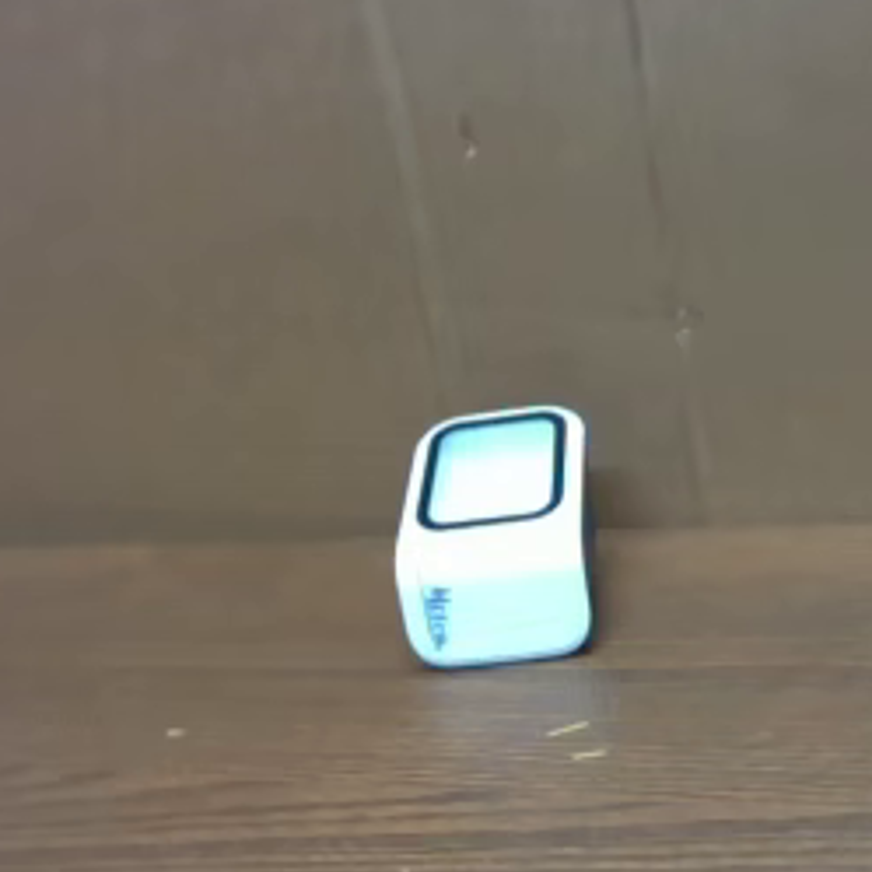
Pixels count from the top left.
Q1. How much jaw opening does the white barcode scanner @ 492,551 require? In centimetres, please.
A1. Roughly 9.1 cm.

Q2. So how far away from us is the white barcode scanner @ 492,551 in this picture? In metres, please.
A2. The white barcode scanner @ 492,551 sits about 0.529 m away.

